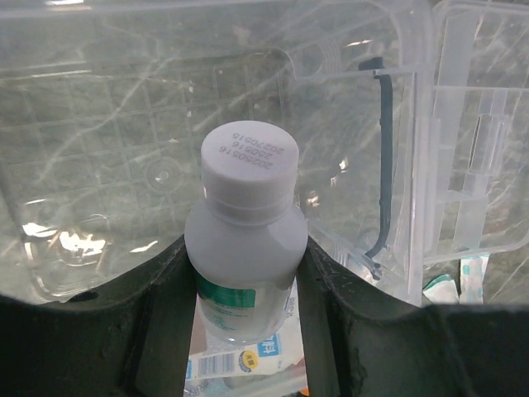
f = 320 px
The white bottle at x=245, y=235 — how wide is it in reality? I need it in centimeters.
Approximately 4.4 cm
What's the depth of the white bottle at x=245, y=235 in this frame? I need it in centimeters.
Approximately 10.1 cm
